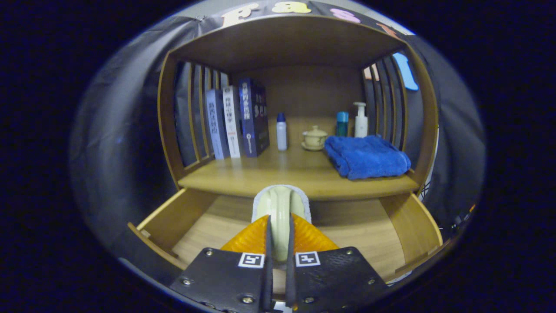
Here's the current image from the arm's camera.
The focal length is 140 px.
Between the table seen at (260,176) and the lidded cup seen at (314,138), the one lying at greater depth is the lidded cup.
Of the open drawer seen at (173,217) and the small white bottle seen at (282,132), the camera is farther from the small white bottle.
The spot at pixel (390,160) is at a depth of 22.7 cm.
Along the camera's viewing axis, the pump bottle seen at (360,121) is 39.2 cm out.
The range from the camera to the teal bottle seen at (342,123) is 40.0 cm.
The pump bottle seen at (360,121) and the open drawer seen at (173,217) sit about 60.2 cm from each other.
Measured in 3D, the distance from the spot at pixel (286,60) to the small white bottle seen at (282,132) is 30.7 cm.
